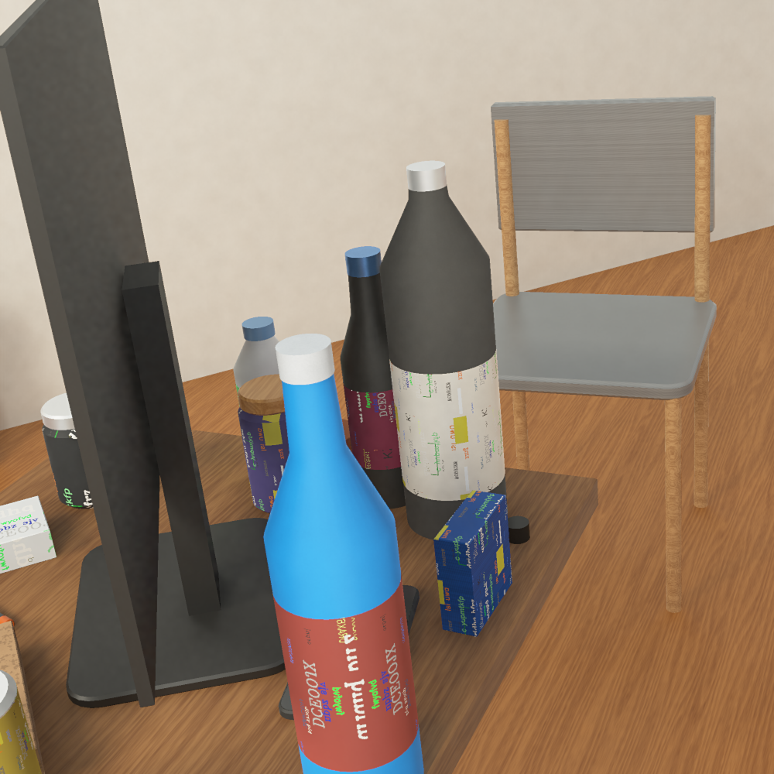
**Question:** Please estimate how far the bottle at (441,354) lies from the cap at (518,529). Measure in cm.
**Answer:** ~16.6 centimetres

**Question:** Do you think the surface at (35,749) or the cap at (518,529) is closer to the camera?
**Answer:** The surface at (35,749)

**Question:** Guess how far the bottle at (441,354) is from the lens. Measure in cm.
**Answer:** ~94.3 centimetres

